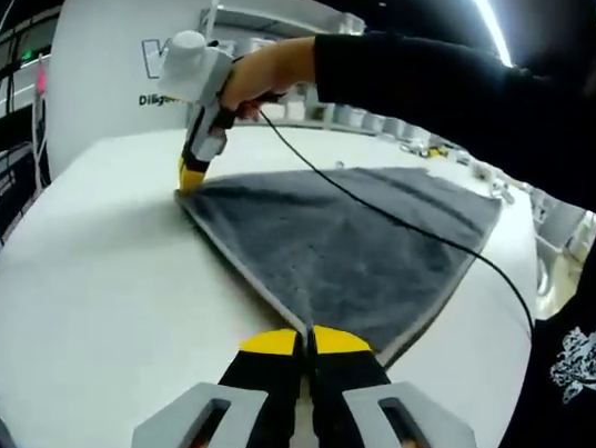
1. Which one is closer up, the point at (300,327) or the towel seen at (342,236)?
The point at (300,327)
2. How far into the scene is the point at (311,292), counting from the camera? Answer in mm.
~152 millimeters
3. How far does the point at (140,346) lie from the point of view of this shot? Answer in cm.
~10.4 centimeters
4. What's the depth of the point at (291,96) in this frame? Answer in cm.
~279.6 centimeters
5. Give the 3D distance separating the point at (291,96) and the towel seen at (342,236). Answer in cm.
~308.4 centimeters
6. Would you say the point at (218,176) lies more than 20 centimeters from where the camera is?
Yes
